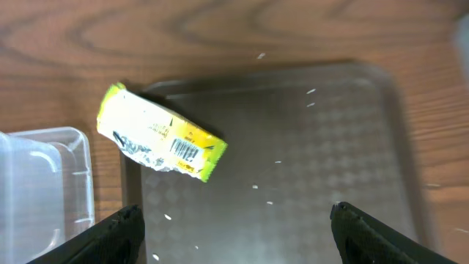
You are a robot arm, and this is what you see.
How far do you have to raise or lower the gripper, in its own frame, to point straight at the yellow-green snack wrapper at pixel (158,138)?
3.2 centimetres down

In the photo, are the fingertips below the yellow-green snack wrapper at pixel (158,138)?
Yes

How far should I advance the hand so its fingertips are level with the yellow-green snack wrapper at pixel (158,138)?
12.7 centimetres

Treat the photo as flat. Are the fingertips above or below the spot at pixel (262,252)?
Above

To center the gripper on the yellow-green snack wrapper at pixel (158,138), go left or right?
Left

